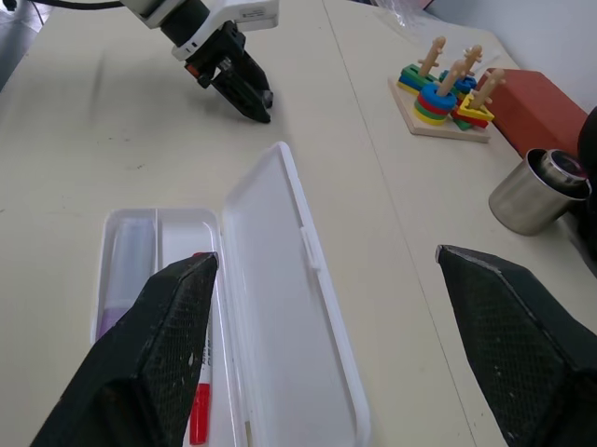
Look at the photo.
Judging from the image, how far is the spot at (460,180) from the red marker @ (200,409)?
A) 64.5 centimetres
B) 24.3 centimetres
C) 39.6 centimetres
C)
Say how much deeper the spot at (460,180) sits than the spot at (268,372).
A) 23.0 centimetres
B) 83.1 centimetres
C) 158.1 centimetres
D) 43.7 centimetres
A)
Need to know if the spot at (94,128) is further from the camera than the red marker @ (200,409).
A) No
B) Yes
B)
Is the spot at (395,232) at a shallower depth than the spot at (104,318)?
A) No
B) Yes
A)
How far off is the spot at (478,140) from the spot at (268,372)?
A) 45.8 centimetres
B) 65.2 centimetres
A)
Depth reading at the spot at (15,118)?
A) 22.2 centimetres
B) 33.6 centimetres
B)
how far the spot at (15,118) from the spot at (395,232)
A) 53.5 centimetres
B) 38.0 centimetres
B)
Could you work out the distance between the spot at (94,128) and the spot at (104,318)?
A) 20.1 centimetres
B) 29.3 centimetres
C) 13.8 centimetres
A)
